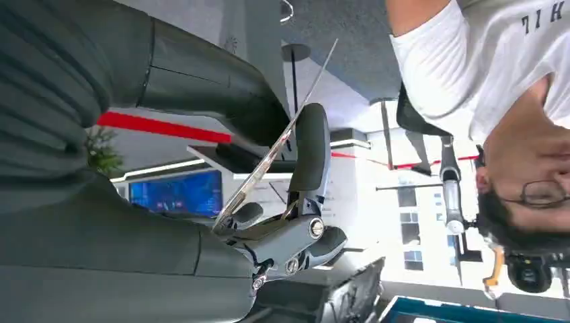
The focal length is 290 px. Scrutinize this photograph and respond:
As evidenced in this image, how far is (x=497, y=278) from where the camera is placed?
4.653 ft

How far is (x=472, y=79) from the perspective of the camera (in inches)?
21.54

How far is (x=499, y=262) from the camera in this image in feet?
4.598

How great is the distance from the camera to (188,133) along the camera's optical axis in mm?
1129

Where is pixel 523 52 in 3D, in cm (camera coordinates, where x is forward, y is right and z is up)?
(55.9, 46.3, 21.5)

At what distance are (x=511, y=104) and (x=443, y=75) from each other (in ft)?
0.604

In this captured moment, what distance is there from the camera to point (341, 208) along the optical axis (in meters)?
4.804

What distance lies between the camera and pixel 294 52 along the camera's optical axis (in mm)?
2254

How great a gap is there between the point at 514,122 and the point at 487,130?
0.156ft

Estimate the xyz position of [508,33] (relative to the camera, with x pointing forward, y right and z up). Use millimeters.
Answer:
(532, 412, 239)

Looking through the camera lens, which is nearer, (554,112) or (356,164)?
(554,112)

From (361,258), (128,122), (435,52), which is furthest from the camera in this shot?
(361,258)

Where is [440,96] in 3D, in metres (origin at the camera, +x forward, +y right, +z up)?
(0.553, 0.297, 0.128)

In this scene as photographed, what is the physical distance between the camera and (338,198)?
4.840 m

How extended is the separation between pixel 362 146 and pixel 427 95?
4.671 metres

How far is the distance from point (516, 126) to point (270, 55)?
891 millimetres

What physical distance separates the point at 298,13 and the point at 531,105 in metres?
1.538

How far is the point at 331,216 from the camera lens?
16.017 ft

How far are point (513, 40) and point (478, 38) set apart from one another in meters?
0.078

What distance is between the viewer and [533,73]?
569 millimetres

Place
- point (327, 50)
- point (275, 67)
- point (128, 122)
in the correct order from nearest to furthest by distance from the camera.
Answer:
point (128, 122) → point (275, 67) → point (327, 50)

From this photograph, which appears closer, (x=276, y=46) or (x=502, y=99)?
(x=502, y=99)
